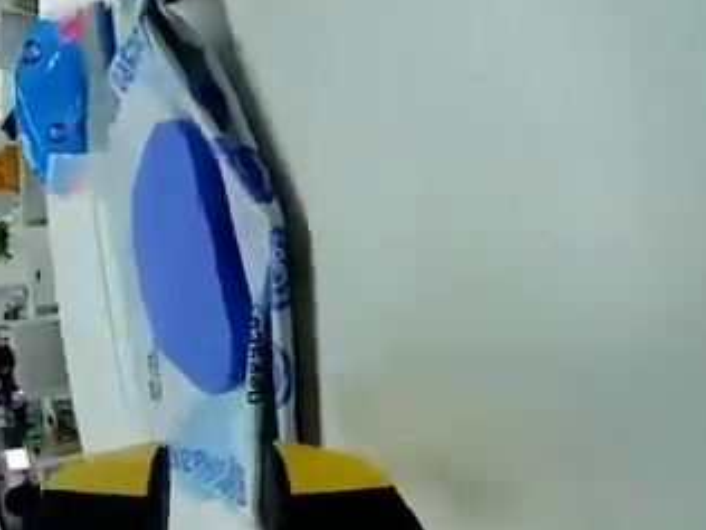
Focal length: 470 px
### I want to know how far the point at x=220, y=200 is from the camera. (Unit: centimeters)
16.5 cm.

### does the camera sit more than 10 cm from the white table at pixel x=595, y=171
Nope.

### Taking 50 cm as the threshold, is the small blue packet at pixel x=54, y=92 beyond it from the camera?
Nope.

### Range to the point at x=363, y=247, in centimeters?
12.5 cm.

### From the point at x=291, y=428, how far is the white table at pixel x=595, y=171, in centimeters?
11.3 cm.

### How far is it from the point at x=387, y=83 over to the small blue packet at pixel x=54, y=92, in centimeters?
27.8 cm.

### Which lies at a shorter distance from the camera: the point at x=260, y=193 or the point at x=566, y=222?
The point at x=566, y=222.

### Answer this for the image: the point at x=387, y=83 closer to the camera than the point at x=197, y=325?
Yep.

